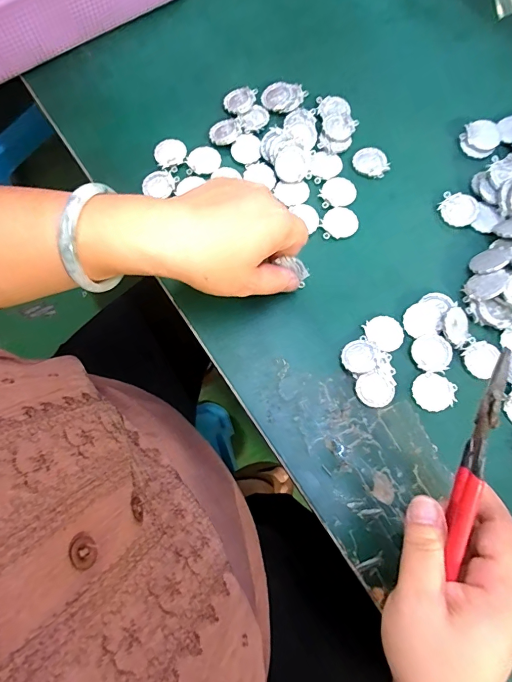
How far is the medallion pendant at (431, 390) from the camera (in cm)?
29.3
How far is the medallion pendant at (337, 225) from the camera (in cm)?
33.1
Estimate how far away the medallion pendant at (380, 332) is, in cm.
30.5
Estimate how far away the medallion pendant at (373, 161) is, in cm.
34.4
